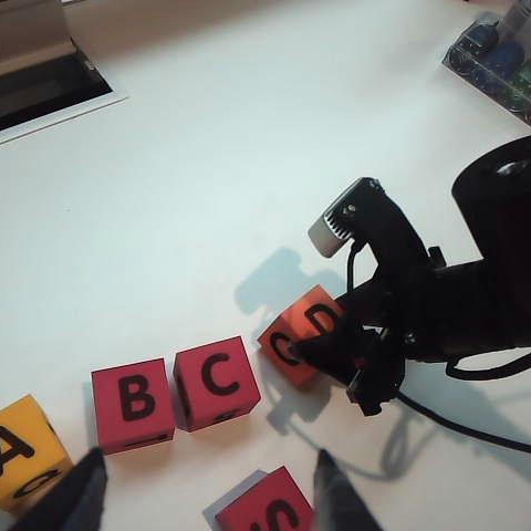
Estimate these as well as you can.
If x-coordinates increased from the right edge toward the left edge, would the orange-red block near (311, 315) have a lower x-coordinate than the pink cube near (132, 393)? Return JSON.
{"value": "yes"}
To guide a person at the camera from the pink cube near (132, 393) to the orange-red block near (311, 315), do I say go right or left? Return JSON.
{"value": "right"}
